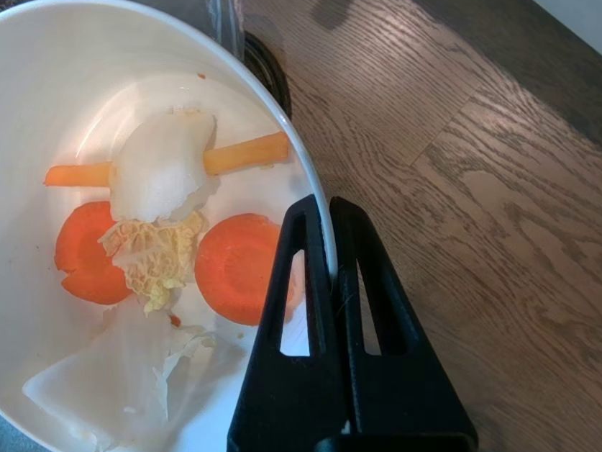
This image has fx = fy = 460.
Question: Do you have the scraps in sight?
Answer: yes

